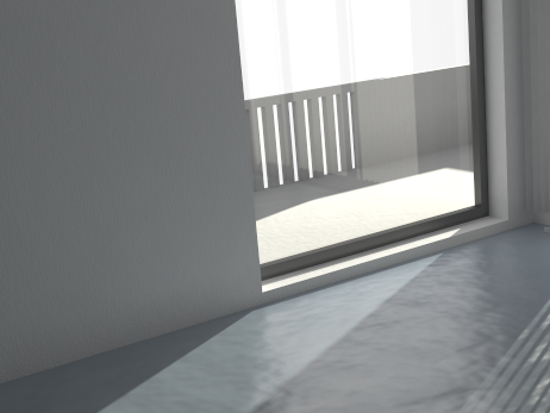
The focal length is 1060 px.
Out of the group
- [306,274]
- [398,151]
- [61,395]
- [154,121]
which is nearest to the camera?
[61,395]

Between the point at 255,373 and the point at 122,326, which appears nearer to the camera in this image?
the point at 255,373

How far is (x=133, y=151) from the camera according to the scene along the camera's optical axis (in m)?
8.01

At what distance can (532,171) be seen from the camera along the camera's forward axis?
34.4ft

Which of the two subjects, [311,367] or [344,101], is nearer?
[311,367]

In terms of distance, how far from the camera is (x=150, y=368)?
25.2 feet

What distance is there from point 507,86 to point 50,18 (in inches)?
184

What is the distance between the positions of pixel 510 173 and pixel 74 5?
480 centimetres

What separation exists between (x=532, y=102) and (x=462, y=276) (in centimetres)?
213

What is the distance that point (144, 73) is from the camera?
7.97m

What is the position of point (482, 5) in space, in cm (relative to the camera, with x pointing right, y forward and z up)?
(202, 1021, 195)

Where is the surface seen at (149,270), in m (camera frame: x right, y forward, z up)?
(-0.96, 8.22, -0.50)

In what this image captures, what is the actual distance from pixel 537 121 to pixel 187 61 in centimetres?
388

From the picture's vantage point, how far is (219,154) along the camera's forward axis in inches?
332

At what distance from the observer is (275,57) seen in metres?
9.01

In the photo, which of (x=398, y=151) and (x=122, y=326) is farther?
(x=398, y=151)

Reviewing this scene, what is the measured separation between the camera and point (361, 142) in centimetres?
968

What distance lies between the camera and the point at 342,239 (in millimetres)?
9709

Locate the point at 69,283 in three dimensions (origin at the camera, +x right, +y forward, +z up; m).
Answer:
(-1.50, 7.85, -0.57)

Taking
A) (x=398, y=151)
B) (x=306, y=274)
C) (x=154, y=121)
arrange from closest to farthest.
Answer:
(x=154, y=121), (x=306, y=274), (x=398, y=151)

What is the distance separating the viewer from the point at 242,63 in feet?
29.0

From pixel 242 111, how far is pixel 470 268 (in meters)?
2.54

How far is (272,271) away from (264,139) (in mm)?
1149
